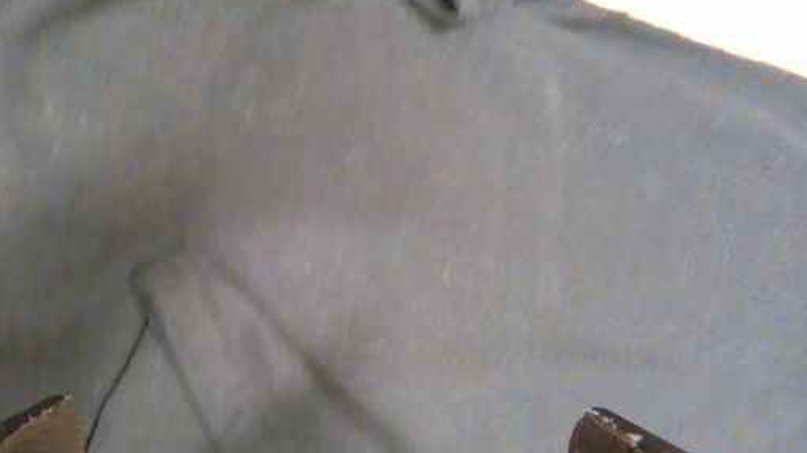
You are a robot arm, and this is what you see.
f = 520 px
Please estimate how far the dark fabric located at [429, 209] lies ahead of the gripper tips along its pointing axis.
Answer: About 12.8 cm
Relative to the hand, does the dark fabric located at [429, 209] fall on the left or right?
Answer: Right
